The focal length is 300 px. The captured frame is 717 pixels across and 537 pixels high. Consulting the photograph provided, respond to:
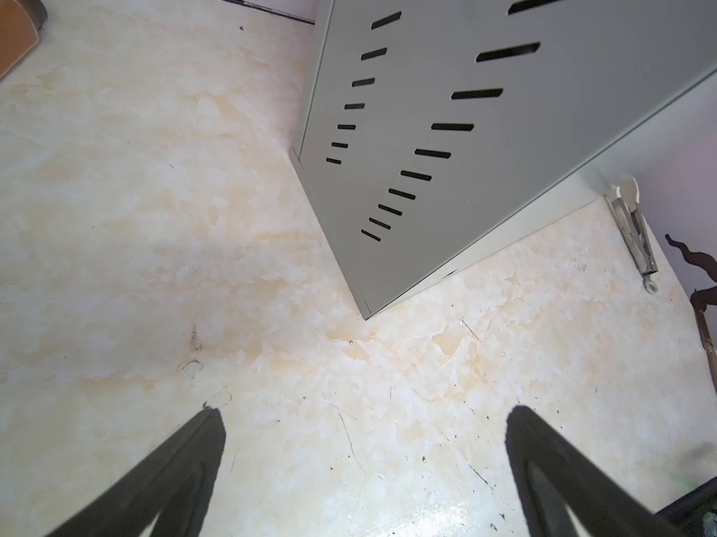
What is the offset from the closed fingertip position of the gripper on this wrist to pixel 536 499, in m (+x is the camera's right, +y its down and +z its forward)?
(0.048, 0.011, -0.013)

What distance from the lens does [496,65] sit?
0.423ft

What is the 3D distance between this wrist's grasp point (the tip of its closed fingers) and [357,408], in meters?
0.213

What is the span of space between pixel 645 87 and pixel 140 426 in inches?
13.39

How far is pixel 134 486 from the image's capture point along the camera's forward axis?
0.066 meters

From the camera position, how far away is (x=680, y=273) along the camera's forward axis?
24.45 inches

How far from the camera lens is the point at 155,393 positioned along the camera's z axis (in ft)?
0.812

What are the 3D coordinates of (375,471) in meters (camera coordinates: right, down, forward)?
(0.016, 0.172, 0.281)

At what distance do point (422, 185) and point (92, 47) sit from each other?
16.08 inches

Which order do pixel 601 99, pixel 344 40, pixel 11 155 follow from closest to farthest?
pixel 601 99 → pixel 344 40 → pixel 11 155

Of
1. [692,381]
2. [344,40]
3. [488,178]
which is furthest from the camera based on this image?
[692,381]

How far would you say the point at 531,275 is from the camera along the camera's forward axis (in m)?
0.436

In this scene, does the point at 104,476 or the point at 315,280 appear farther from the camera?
the point at 315,280

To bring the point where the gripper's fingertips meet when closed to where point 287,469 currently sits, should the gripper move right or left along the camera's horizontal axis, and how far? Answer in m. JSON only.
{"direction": "left", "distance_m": 0.060}

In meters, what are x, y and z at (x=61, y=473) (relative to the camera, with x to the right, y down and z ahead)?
(-0.204, 0.132, 0.216)

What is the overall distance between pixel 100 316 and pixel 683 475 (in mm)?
690

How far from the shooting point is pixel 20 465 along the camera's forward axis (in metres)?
0.211

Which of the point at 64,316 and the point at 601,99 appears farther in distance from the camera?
the point at 64,316

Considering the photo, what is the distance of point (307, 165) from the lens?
1.077 feet

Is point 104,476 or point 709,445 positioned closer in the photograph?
point 104,476

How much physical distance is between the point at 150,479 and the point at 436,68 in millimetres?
188

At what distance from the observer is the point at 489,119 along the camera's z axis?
0.140 m

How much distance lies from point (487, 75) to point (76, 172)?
0.356 metres

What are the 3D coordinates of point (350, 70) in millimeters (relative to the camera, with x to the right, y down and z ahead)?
(-6, -137, 217)

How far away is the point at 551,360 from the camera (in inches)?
15.51

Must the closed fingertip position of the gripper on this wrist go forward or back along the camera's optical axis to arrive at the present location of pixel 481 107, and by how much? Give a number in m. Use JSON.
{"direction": "forward", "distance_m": 0.044}

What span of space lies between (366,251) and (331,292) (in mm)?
72
